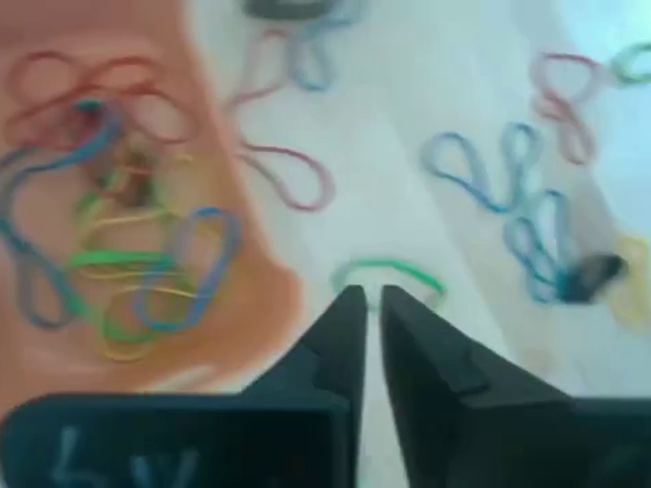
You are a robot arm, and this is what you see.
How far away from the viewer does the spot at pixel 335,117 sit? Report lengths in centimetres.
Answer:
28.7 centimetres
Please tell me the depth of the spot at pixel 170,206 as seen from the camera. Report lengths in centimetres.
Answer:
25.0 centimetres
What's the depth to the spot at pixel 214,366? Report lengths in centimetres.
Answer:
24.9 centimetres
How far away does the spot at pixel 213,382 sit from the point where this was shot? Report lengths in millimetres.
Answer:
249 millimetres
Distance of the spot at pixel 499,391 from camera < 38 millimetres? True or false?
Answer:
False
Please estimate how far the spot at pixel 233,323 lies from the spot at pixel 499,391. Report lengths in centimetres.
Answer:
20.9 centimetres
